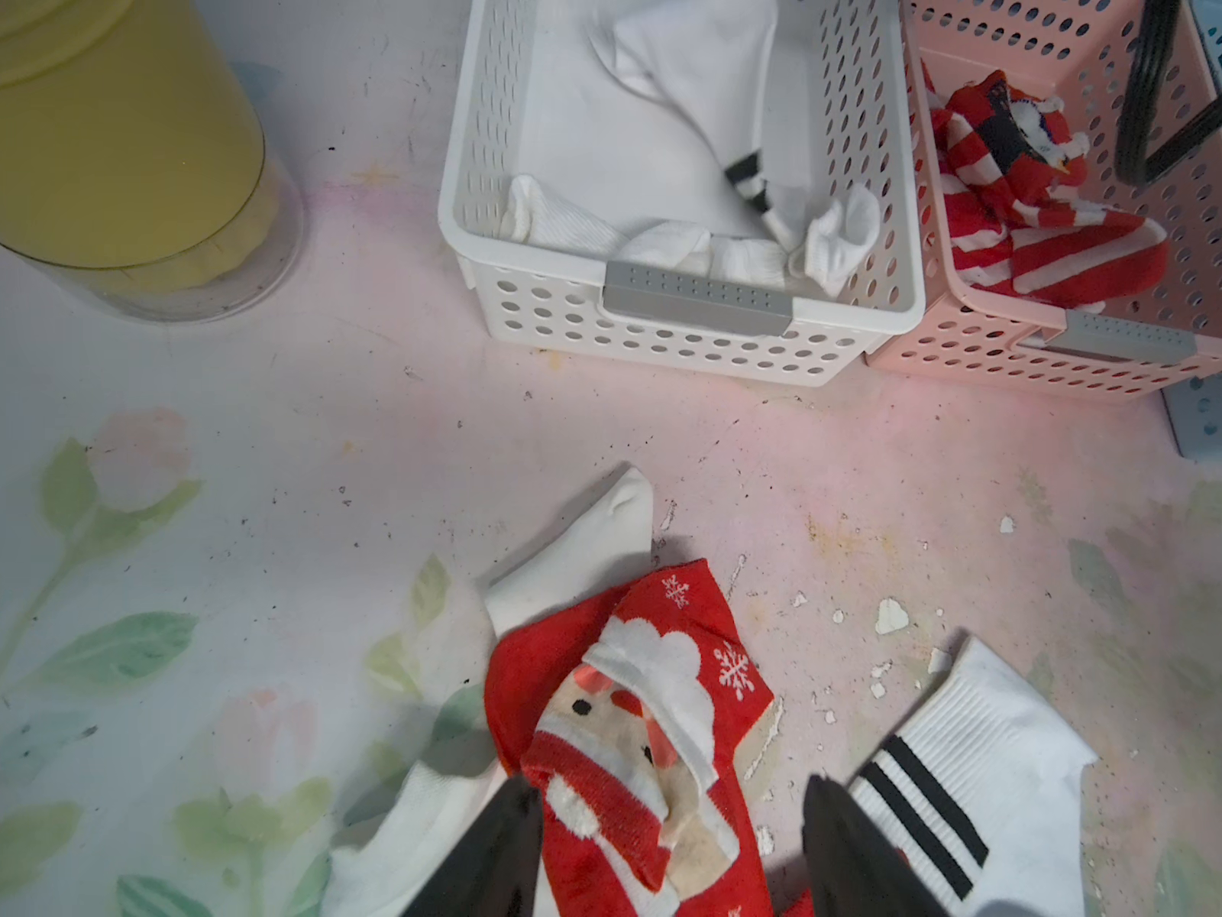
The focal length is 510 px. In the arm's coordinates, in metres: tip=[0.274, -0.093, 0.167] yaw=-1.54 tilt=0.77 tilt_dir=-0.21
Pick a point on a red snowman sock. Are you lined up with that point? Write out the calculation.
Red snowman sock: pixel (641, 716)
Where the gripper would land if lowered straight down: (607, 709)
Error right in the image: about 0.013 m
Error up in the image: about -0.002 m
Image right, in the arm's axes = (cos(yaw), sin(yaw)) = (cos(-1.54), sin(-1.54)) = (0.031, -1.000)
Image up, in the arm's axes = (-sin(yaw), cos(yaw)) = (1.000, 0.031)
Move = error right * image right + error up * image up = 0.013 * (0.031, -1.000) + (-0.002) * (1.000, 0.031) = (-0.002, -0.013) m
Target = tip + move = (0.274, -0.093) + (-0.002, -0.013) = (0.272, -0.106) m
Length of the move = sqrt((-0.002)^2 + (-0.013)^2) = 0.013 m
Lined up (within 0.02 m)? 0.013 < 0.02, so yes
